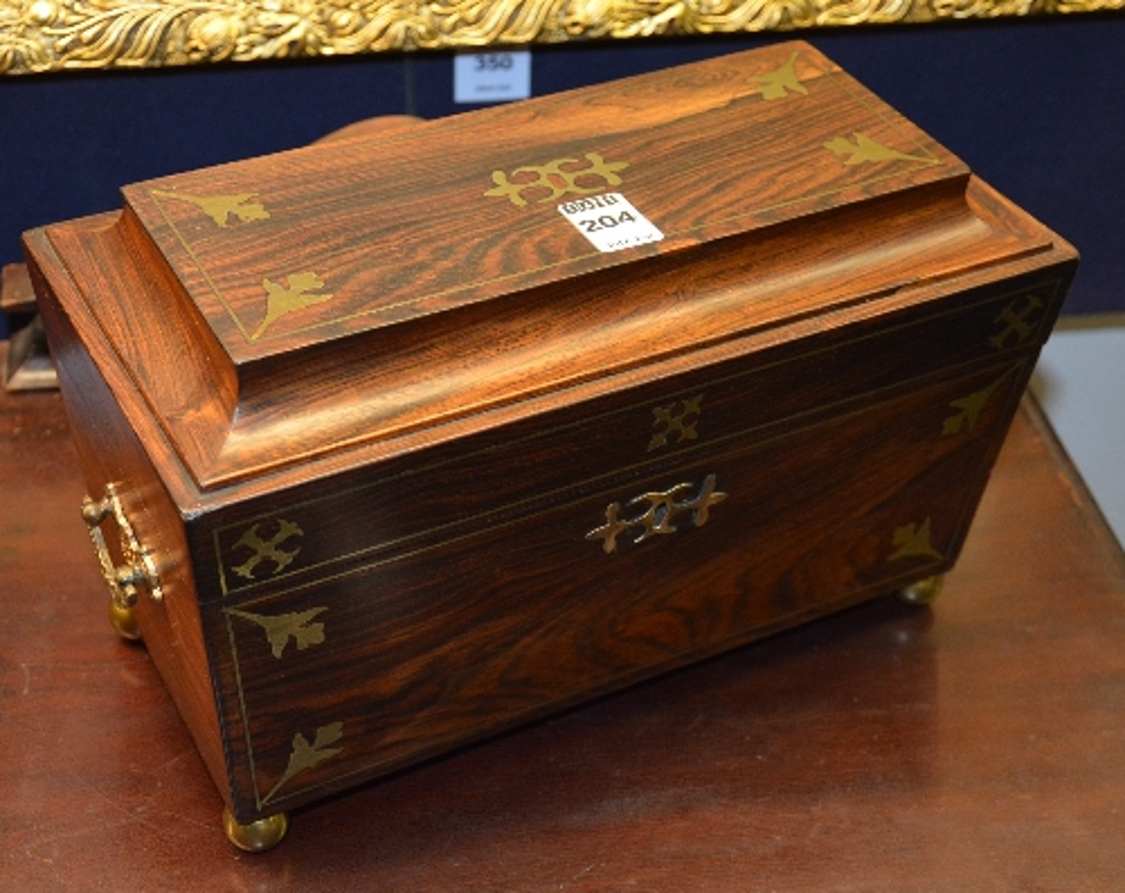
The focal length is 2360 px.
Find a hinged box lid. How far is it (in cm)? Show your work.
Pixel: (514, 253)
Endpoints: (109, 334), (959, 165)
Apparent size = √((959 − 109)² + (334 − 165)²) = 867 px
True size ≈ 27.5 cm
Distance = focal length × true size / apparent size = 2360 × 27.5 / 867 = 74.9 cm
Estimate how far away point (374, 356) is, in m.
0.712
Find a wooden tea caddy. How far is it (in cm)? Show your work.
Pixel: (532, 403)
Endpoints: (91, 529), (1072, 250)
Apparent size = √((1072 − 91)² + (529 − 250)²) = 1020 px
True size ≈ 32.5 cm
Distance = focal length × true size / apparent size = 2360 × 32.5 / 1020 = 75.2 cm
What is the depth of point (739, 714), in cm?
84.3
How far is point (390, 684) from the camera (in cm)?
75.8
